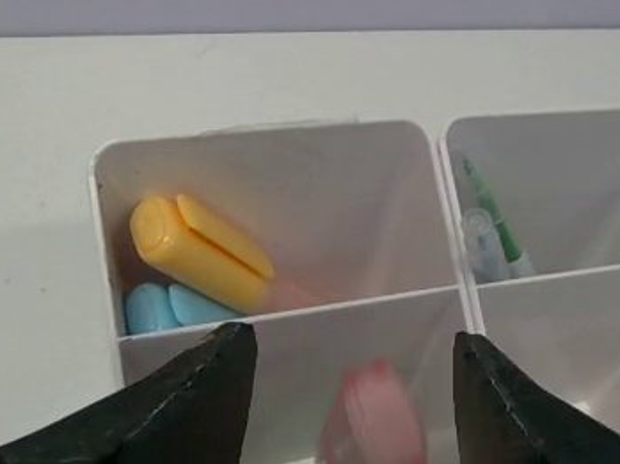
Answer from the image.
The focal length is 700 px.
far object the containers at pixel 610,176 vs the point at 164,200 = the containers at pixel 610,176
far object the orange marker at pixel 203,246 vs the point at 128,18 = the point at 128,18
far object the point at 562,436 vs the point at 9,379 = the point at 9,379
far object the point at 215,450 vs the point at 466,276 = the point at 466,276
